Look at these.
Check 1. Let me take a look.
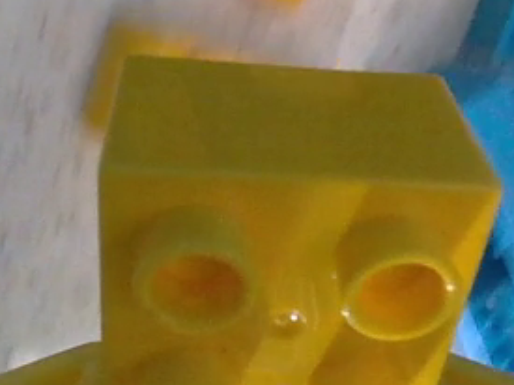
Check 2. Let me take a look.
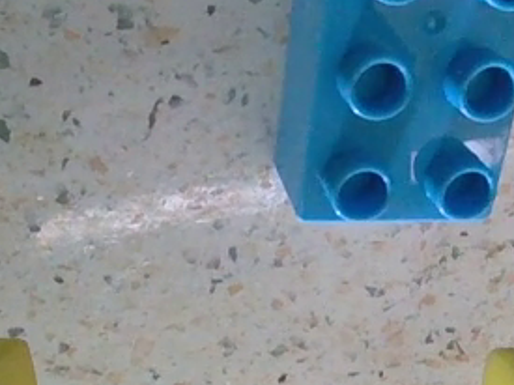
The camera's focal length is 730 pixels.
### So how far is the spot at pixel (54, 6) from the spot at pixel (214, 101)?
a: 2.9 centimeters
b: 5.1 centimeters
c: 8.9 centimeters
a

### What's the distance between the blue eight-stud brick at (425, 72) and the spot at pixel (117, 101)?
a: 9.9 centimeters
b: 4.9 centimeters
b

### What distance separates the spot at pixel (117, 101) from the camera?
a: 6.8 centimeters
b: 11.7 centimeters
b

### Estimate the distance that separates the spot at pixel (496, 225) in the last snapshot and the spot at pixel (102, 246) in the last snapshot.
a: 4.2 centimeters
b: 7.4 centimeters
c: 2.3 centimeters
b

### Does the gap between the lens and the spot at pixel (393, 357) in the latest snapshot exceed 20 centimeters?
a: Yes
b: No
b

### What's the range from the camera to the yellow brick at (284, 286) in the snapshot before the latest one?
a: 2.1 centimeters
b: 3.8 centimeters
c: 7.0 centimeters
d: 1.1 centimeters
c

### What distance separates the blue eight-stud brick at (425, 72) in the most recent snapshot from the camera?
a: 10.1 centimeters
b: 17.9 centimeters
a

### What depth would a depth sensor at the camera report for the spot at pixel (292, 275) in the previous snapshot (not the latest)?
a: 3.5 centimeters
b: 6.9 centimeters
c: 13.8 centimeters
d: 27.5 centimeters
b

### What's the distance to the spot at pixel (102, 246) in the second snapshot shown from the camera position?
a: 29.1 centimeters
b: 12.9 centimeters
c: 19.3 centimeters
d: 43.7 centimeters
b

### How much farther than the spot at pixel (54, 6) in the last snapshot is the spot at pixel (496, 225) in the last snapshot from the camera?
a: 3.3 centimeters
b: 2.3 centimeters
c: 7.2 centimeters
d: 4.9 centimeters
a

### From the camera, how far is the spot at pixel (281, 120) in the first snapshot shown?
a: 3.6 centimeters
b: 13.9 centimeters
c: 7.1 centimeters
c

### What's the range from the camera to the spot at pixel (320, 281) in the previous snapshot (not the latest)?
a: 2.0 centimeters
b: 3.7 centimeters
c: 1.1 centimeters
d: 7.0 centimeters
d

